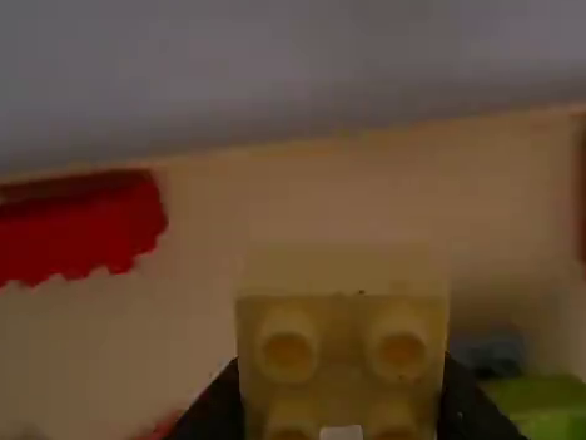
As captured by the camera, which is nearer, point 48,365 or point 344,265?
point 344,265

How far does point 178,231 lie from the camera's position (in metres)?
0.18

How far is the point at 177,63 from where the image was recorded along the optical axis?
0.17 m

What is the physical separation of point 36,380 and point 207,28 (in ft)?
0.53

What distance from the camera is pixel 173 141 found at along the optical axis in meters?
0.17

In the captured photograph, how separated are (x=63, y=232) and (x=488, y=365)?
0.15m

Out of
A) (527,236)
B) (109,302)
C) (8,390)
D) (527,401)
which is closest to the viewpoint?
(527,401)

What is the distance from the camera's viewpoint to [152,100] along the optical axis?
17.1 centimetres

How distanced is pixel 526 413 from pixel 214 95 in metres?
0.14

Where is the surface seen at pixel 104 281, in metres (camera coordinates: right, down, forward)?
(-0.072, 0.023, 0.196)

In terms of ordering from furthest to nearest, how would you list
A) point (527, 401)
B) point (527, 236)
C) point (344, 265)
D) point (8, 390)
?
point (8, 390), point (527, 236), point (527, 401), point (344, 265)

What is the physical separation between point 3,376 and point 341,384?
193 millimetres

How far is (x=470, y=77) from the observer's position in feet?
0.50

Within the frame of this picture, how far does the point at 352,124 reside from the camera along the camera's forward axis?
0.16 m

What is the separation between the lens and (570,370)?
17.9cm

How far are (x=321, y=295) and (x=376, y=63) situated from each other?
0.344 ft

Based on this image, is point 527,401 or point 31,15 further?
point 31,15

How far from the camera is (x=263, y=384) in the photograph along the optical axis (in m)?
0.08

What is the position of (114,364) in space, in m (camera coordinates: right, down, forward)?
(-0.072, 0.058, 0.207)

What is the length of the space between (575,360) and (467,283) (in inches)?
2.10

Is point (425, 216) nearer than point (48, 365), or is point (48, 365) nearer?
point (425, 216)

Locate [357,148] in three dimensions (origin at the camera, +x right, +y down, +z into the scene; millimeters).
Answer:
(22, -24, 164)

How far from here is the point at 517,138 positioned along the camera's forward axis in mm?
154
